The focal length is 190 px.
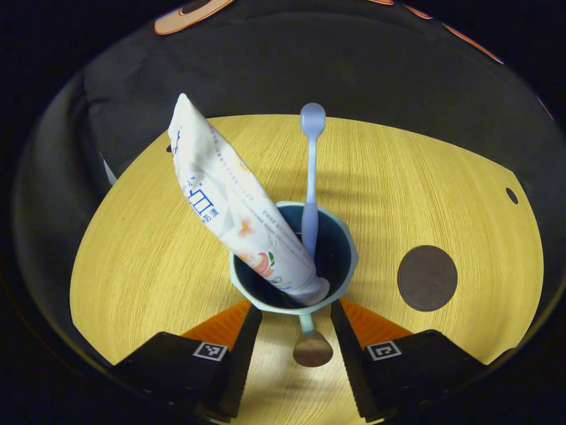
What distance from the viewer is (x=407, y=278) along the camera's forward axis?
0.529ft

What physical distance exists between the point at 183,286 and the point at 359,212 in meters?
0.246

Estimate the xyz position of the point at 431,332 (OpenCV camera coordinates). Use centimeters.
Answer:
(7.8, 7.2, 5.5)

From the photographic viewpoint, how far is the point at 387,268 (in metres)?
0.175

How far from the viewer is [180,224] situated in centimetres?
24.6

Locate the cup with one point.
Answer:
(339, 261)

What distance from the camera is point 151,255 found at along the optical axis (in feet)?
0.718

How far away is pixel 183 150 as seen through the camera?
8.3 centimetres

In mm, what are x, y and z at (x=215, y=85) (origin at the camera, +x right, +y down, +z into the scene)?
(-172, -354, 341)

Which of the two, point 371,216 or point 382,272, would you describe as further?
point 371,216

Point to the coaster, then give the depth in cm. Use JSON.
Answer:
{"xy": [428, 277], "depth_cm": 15.5}

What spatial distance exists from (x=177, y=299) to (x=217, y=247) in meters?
0.094

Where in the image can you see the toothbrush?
[310, 177]

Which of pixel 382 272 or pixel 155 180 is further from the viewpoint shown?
pixel 155 180

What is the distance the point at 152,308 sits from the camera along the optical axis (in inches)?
6.75

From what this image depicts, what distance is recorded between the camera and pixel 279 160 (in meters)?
0.320

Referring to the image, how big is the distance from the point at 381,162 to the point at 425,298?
0.827 feet

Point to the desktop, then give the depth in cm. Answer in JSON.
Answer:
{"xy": [143, 254], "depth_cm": 22.1}

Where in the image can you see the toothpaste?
[232, 200]

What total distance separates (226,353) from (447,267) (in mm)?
247

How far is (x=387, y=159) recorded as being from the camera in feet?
0.952

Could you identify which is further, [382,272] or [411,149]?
[411,149]
